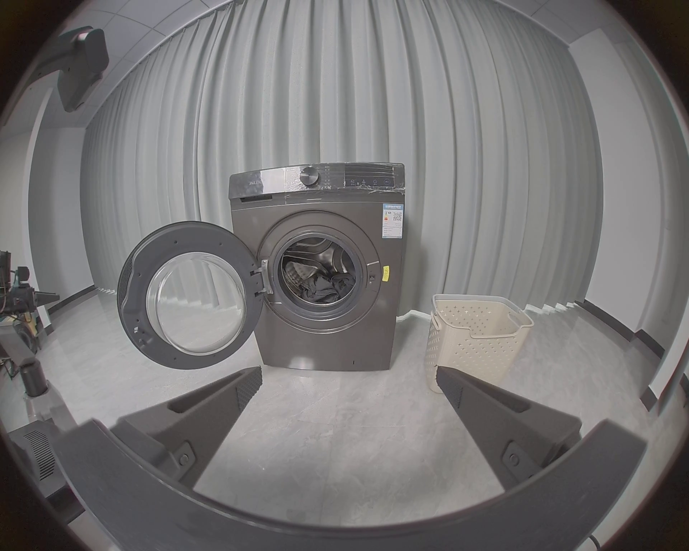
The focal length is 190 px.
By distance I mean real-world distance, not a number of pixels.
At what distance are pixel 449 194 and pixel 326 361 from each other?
3.647 ft

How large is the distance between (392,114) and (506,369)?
54.41 inches

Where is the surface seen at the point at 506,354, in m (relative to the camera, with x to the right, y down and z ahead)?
(0.607, 0.300, 0.527)

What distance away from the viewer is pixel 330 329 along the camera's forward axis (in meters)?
0.72

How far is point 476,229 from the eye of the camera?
99.4cm

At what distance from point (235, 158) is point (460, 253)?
1592mm

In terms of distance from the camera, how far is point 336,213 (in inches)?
22.42

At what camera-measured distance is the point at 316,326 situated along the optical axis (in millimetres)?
717

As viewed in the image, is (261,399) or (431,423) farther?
(261,399)

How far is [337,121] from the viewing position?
0.85 metres

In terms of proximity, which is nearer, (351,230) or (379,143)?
(351,230)

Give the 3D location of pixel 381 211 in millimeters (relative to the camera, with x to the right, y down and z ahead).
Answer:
(117, -199, 561)

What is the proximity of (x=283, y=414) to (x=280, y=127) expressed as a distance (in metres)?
1.47

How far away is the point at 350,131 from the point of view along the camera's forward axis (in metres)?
0.90

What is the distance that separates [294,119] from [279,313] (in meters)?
1.08

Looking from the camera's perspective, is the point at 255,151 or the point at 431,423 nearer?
the point at 431,423

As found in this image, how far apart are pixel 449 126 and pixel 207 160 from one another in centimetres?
156.2

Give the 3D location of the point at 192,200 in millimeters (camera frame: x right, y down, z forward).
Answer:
(-1116, -548, 1081)

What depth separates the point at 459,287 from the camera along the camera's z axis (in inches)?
44.32

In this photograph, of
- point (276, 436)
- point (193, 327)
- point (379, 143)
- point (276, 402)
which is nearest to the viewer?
point (276, 436)

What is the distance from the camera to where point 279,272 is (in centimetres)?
66.2

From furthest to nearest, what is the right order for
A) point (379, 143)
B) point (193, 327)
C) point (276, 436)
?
1. point (193, 327)
2. point (379, 143)
3. point (276, 436)

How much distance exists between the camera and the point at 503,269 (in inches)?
41.63
